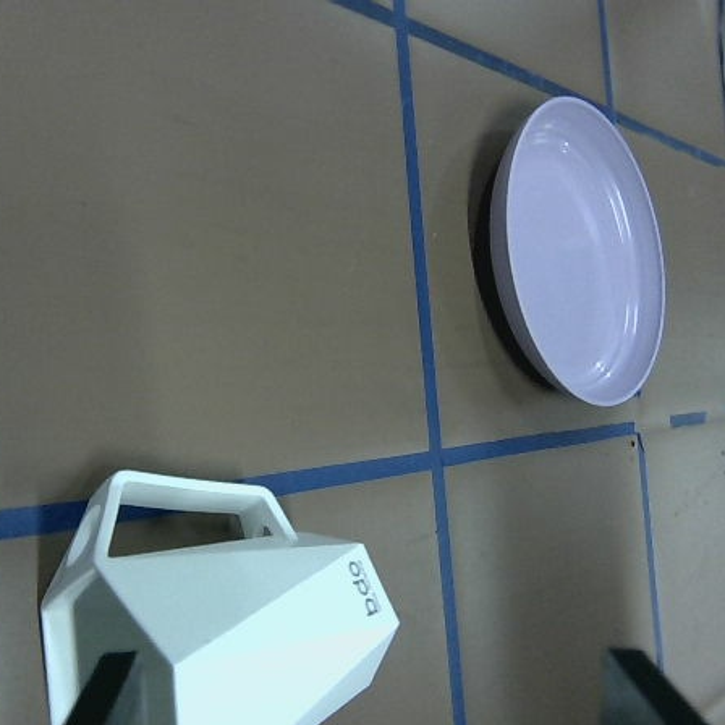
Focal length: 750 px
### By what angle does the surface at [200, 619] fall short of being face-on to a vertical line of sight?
52 degrees

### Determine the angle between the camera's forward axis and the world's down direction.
46 degrees

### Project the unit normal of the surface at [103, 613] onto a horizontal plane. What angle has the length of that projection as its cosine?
4 degrees

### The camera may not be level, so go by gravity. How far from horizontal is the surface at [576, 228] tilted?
0 degrees

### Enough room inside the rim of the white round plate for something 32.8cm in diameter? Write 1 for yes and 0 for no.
0

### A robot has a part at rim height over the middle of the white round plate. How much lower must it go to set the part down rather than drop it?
2.3cm

